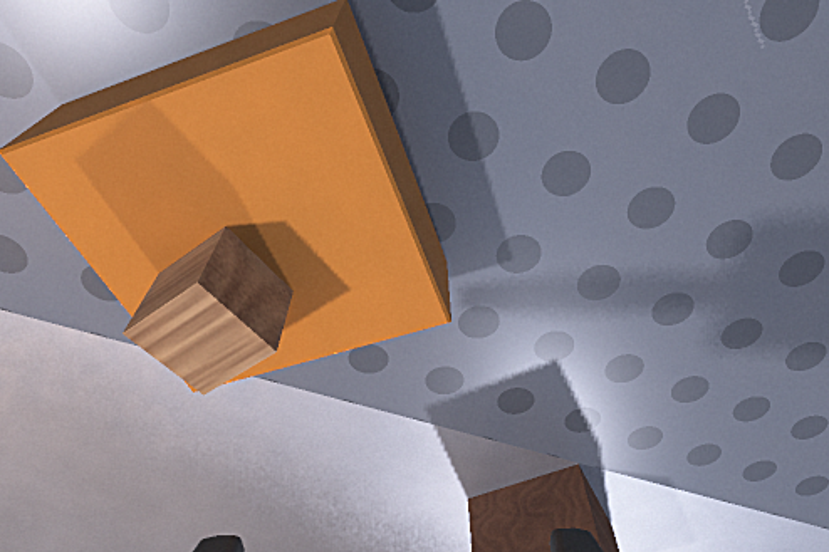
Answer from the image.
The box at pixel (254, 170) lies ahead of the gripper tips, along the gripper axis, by 0.05 metres.
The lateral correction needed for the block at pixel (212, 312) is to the left.
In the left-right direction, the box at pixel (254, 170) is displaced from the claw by 0.03 metres to the left.
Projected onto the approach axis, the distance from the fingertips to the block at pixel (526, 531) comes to 0.06 metres.
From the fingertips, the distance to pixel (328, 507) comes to 0.13 metres.
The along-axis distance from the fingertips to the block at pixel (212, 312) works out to 0.03 metres.
